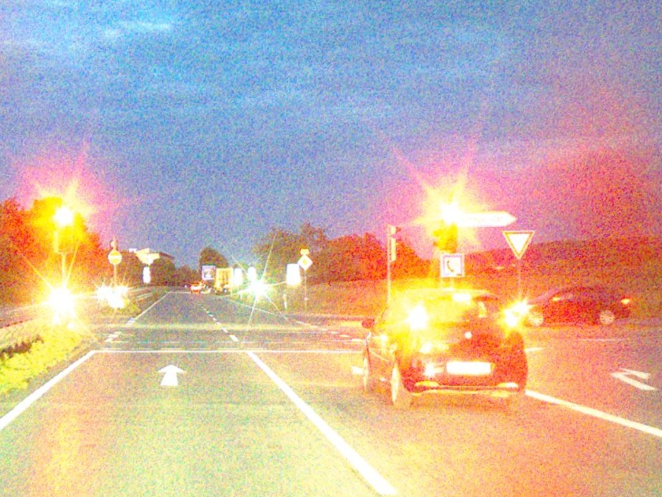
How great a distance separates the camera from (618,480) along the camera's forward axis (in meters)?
10.3

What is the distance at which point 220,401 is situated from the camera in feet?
54.3

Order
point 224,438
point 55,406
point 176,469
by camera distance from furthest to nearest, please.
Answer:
1. point 55,406
2. point 224,438
3. point 176,469

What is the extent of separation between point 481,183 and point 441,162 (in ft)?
3.97

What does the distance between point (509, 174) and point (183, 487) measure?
26.9 meters

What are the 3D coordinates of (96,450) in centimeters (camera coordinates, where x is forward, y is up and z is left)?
(1163, -179, 218)

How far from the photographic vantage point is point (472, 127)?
35.4 meters

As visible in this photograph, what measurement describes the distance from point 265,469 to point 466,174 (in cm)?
2583

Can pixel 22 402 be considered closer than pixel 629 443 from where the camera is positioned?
No

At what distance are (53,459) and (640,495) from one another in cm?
491

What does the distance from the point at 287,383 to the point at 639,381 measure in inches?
230

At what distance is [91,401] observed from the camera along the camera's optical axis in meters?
16.2

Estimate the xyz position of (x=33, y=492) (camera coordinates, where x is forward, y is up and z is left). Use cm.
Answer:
(922, -173, 220)

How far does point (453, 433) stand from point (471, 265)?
73.1 feet

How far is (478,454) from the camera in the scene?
1175 cm

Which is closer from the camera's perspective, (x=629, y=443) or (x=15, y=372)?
(x=629, y=443)

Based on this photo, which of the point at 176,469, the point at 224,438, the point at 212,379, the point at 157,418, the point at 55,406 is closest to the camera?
the point at 176,469

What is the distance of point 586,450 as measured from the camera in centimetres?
1209

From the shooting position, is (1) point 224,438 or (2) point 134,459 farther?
(1) point 224,438

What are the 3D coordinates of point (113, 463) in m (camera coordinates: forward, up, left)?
(10.71, -1.75, 1.85)

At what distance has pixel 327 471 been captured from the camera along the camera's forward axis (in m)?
10.5

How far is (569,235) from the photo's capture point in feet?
118

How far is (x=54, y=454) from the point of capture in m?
11.4
